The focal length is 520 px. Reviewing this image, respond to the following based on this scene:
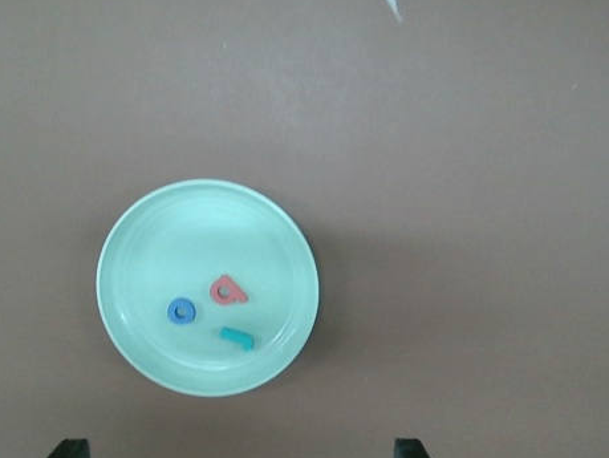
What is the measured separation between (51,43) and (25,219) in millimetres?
160

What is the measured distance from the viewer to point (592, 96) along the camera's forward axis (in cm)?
46.2

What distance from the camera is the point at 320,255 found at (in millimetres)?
477

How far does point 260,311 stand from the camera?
1.562ft

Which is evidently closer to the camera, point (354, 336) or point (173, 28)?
point (173, 28)

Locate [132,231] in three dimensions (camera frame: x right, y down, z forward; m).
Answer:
(-0.156, 0.003, 0.455)

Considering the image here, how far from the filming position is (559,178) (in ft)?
1.546

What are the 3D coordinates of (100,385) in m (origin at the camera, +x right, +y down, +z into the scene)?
(-0.203, 0.155, 0.490)

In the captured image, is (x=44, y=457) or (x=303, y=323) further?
(x=44, y=457)

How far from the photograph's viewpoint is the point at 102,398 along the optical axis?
492mm

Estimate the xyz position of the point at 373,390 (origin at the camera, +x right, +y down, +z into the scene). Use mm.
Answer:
(66, 157, 496)

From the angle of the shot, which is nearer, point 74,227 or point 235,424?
point 74,227

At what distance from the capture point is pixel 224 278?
0.469 m

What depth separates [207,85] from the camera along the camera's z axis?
17.85 inches

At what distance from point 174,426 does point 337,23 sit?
16.06 inches

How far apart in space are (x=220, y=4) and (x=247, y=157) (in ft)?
0.428

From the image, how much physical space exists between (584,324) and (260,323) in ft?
0.998

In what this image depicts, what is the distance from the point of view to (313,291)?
455 millimetres

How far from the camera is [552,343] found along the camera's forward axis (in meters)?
0.493

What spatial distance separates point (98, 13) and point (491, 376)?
488mm

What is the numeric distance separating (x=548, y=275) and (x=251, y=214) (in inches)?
10.99
